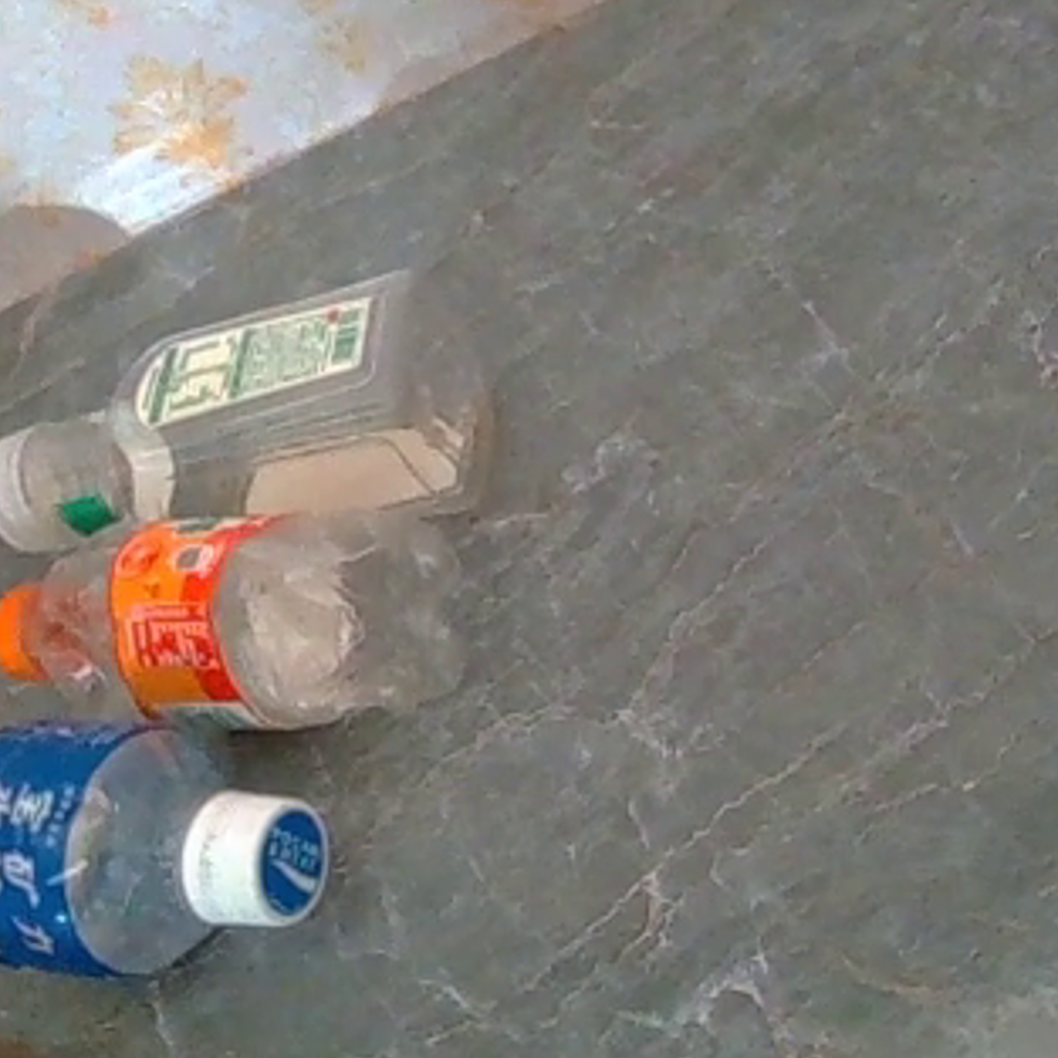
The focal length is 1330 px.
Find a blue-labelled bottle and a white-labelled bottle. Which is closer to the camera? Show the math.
Blue-labelled bottle: at (89, 850), depth ≈ 30.6 cm
White-labelled bottle: at (343, 400), depth ≈ 35.6 cm
Depths: 30.6 < 35.6
Answer: blue-labelled bottle
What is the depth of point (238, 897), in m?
0.302
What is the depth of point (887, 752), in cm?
30.5
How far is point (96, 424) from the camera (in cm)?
41.3
